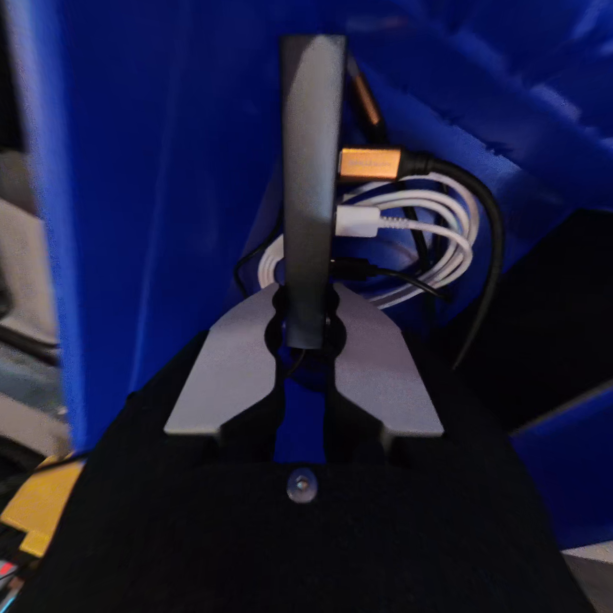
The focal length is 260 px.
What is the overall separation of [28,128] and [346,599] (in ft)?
0.82

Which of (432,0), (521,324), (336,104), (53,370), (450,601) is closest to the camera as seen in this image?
(450,601)

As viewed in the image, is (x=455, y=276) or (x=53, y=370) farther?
(x=53, y=370)

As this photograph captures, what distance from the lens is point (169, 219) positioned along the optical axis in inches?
3.20

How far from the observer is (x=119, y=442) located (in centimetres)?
6.0

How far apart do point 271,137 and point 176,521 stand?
0.417 feet

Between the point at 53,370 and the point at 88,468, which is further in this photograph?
the point at 53,370

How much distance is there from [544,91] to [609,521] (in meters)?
0.23

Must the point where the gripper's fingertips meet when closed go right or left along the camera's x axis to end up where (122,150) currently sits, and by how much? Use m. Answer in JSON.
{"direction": "left", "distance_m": 0.038}

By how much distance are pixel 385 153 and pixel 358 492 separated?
98mm

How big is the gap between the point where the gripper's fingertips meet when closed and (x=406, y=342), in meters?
0.07

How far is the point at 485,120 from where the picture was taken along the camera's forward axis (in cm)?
9.1

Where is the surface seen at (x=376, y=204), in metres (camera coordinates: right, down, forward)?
(0.029, -0.042, 0.105)

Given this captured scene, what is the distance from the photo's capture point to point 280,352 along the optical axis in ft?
0.62

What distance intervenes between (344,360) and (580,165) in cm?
9.9

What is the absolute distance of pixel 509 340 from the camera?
0.11 metres

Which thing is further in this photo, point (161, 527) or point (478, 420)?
point (478, 420)

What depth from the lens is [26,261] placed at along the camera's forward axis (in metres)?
0.20

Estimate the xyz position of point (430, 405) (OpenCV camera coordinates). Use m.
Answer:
(0.033, 0.026, 0.068)

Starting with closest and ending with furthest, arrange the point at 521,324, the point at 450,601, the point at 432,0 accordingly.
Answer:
1. the point at 450,601
2. the point at 432,0
3. the point at 521,324

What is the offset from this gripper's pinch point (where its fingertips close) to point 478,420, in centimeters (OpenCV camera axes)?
(4.5, 3.8, -7.9)

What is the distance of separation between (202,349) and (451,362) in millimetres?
113

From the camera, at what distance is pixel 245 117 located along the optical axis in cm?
8.6

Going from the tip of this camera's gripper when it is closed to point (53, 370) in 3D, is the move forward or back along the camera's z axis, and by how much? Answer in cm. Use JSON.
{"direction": "forward", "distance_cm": 11.5}

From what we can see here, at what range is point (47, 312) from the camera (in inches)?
9.10

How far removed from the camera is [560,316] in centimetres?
9.4

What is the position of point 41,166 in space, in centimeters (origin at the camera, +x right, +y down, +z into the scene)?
(-4.9, -2.6, 4.8)
